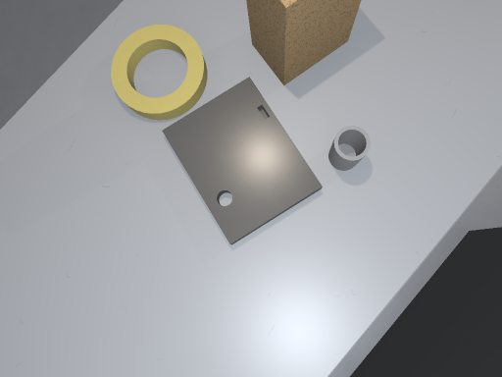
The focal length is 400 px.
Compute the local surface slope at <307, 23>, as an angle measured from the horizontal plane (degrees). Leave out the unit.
90
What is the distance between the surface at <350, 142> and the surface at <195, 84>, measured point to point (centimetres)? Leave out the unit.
19.7
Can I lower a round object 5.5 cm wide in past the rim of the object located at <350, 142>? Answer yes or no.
No
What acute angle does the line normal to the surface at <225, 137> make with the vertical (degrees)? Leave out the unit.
0
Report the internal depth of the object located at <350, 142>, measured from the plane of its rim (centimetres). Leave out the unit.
5.4
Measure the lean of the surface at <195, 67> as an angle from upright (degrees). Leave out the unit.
90
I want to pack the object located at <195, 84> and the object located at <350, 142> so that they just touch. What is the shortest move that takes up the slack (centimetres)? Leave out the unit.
17.3
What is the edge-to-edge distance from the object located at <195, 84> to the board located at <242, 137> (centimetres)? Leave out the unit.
1.2
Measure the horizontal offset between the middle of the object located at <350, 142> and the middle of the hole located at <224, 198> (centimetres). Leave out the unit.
15.0
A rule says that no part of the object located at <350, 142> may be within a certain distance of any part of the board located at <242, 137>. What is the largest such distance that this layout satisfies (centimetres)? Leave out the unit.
2.6
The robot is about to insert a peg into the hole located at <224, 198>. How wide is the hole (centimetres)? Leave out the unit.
1.8
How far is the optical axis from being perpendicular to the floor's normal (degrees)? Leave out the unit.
80
